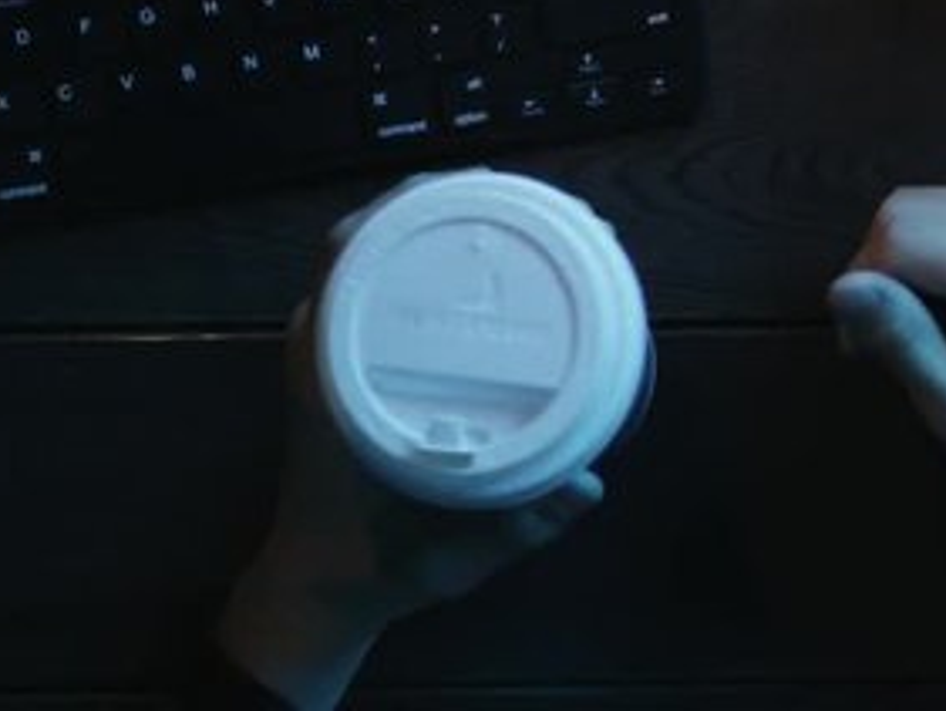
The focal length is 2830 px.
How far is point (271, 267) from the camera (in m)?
0.864
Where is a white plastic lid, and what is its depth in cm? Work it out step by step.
Location: (483, 338)
Edges: (425, 500), (533, 180)
Size in pixels = √((533 - 425)² + (500 - 180)²) = 338 px
True size ≈ 8.9 cm
Distance from the camera = focal length · true size / size in pixels = 2830 · 8.9 / 338 = 74.5 cm
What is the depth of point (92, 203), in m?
0.851
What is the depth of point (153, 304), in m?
0.864
